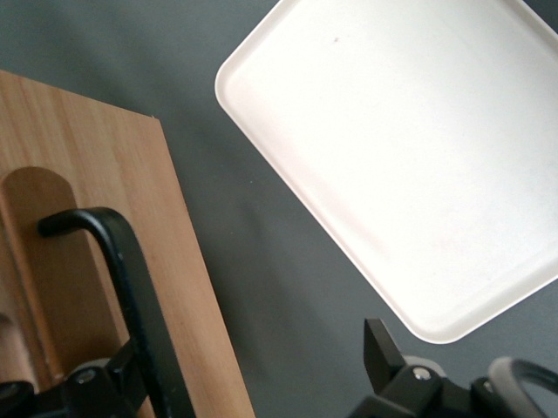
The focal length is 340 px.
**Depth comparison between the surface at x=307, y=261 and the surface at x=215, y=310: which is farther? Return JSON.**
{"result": "surface at x=307, y=261"}

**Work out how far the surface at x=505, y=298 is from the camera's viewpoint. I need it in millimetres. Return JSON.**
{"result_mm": 332}

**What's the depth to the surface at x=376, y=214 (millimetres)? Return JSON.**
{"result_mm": 354}

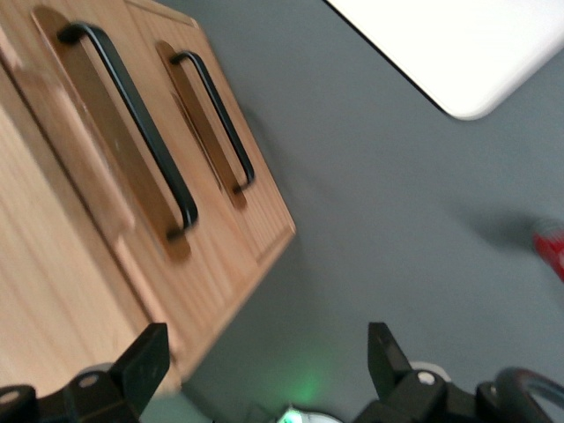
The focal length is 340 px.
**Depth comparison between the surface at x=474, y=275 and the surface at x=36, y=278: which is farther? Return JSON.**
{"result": "surface at x=474, y=275"}

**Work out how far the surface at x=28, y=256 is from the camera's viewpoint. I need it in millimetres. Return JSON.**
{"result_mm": 234}

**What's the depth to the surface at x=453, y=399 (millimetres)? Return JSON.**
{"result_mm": 92}

